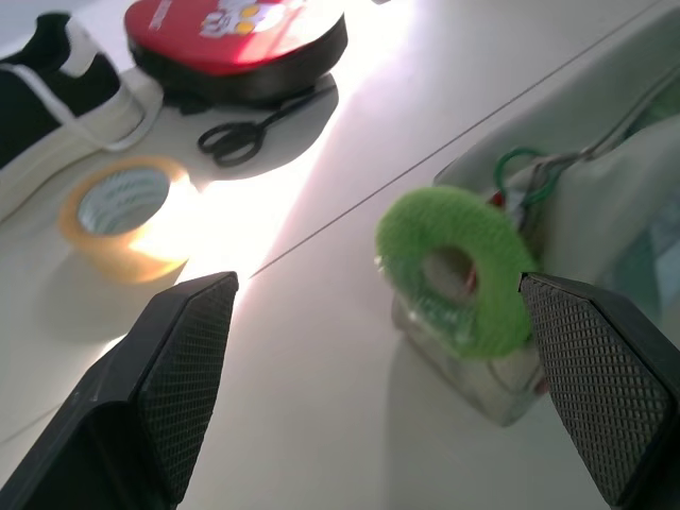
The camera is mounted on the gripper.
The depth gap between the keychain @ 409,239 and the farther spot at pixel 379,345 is 11.3 centimeters.
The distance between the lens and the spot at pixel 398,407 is 24.7 centimeters.
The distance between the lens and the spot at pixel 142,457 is 6.2 centimeters.
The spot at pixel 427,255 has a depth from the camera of 16.8 centimeters.
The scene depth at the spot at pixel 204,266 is 32.8 centimeters.
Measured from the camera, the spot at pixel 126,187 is 34.2 centimeters away.
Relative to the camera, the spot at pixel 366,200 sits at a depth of 36.0 centimeters.
